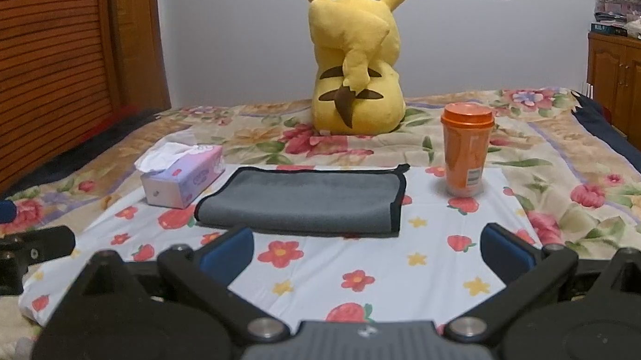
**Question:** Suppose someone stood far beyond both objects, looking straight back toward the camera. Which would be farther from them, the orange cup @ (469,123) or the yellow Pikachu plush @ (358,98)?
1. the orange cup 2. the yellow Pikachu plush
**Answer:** 1

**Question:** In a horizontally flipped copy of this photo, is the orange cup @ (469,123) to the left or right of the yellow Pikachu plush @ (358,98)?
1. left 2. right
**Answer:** 1

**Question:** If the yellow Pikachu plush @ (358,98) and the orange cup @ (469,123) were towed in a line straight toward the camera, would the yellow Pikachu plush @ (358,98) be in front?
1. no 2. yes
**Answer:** 1

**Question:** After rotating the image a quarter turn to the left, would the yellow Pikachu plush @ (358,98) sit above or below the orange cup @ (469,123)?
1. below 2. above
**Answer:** 1

